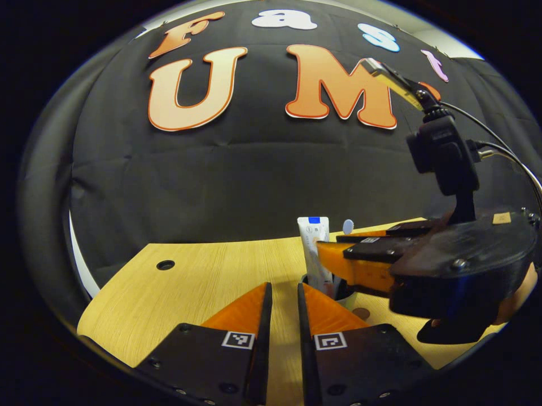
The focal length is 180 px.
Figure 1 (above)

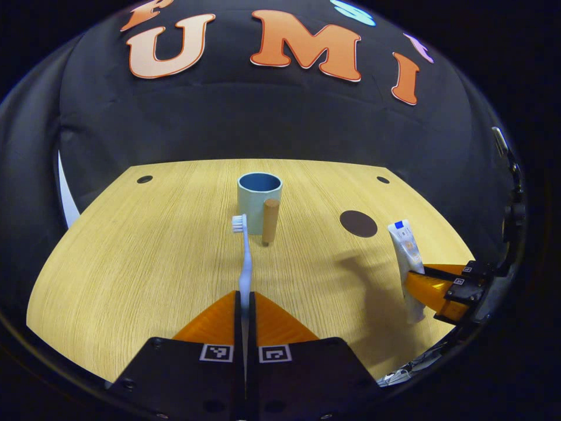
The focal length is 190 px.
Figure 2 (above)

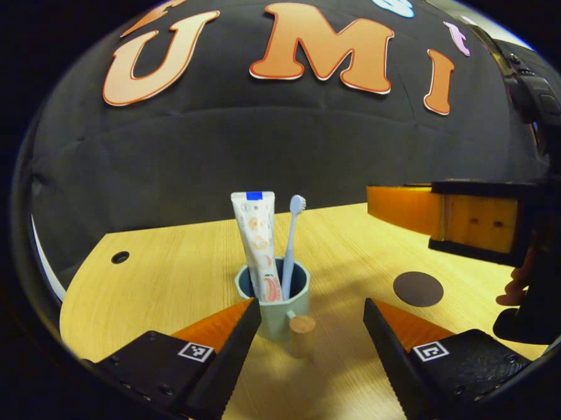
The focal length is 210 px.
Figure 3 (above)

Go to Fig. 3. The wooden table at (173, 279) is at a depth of 32.5 cm.
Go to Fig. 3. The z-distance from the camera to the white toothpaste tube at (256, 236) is 20.9 cm.
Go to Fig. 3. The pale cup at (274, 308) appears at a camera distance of 17.3 cm.
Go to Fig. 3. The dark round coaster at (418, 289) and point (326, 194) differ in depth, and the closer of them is the dark round coaster at (418, 289).
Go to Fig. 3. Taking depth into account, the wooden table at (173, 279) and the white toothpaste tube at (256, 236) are 24.6 cm apart.
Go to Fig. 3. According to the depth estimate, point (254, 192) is 23.7 cm from the camera.
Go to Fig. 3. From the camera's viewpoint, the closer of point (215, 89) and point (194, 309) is point (194, 309).
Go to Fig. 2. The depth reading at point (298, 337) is 8.0 cm.
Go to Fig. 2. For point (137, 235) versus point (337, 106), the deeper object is point (337, 106).
